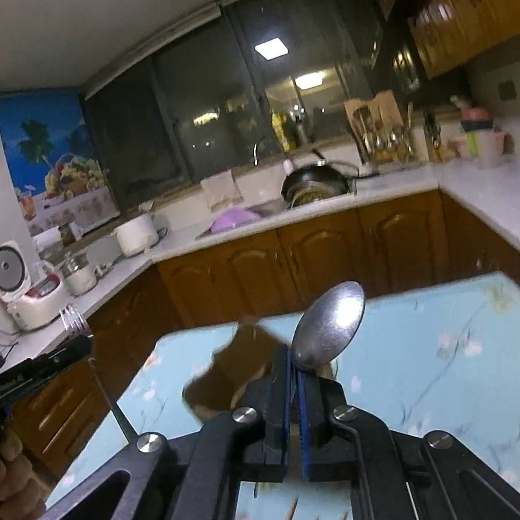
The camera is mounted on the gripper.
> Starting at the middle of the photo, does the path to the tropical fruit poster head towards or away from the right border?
away from
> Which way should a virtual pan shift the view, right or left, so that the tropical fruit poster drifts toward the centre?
left
